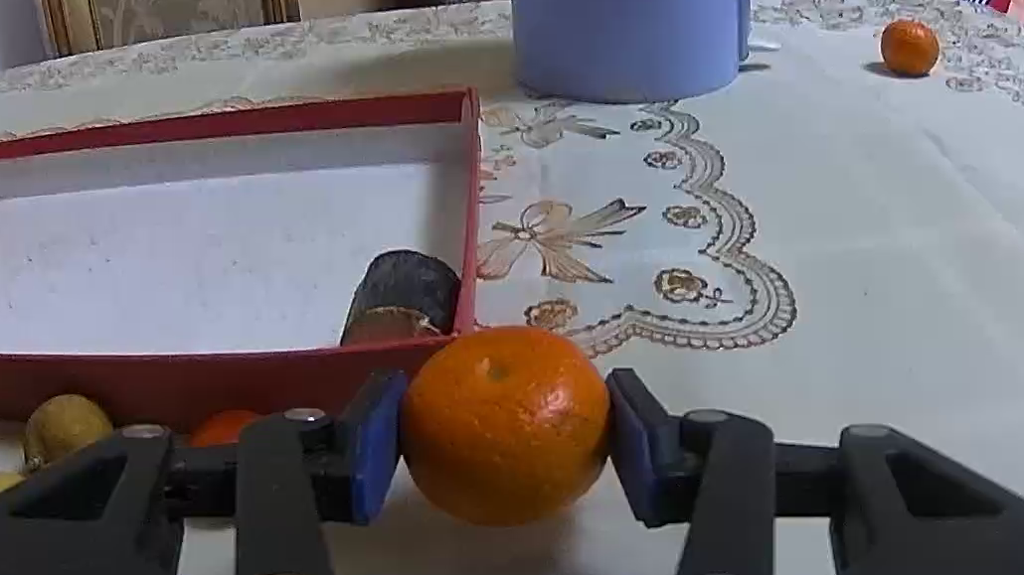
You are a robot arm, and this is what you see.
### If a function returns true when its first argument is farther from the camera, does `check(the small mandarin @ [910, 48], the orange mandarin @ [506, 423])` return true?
Yes.

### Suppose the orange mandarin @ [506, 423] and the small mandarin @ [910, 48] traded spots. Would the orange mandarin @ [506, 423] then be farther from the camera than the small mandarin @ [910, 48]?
Yes.

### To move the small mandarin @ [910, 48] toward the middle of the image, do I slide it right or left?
Left.

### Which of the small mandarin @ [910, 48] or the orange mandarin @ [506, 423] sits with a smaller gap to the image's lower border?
The orange mandarin.

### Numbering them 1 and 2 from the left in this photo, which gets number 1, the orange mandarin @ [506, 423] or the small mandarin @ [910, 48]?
The orange mandarin.

